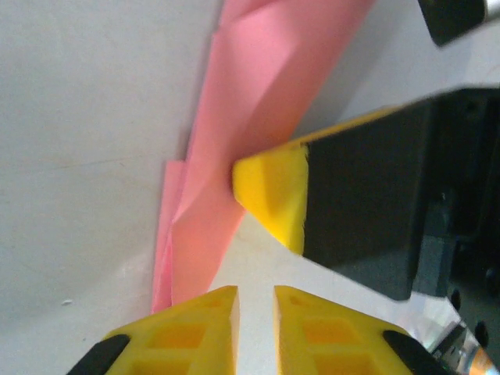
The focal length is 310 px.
claw alignment to the pink paper sheet at pixel x=276, y=48: 0.9 centimeters right, 6.9 centimeters up
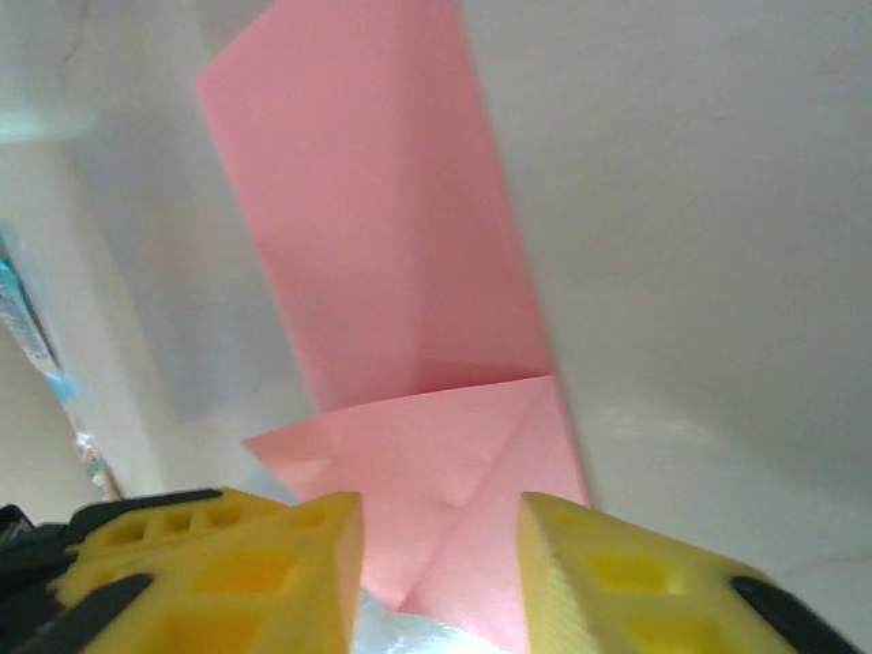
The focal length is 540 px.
claw alignment to the pink-red paper at pixel x=346, y=119: 2.3 centimeters left, 5.9 centimeters up
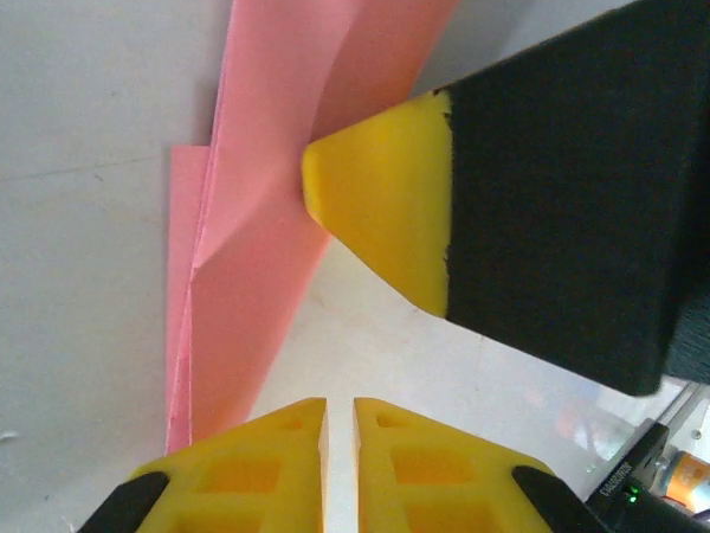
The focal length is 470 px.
claw alignment to the pink paper sheet at pixel x=329, y=42: 0.2 centimeters left, 6.9 centimeters up
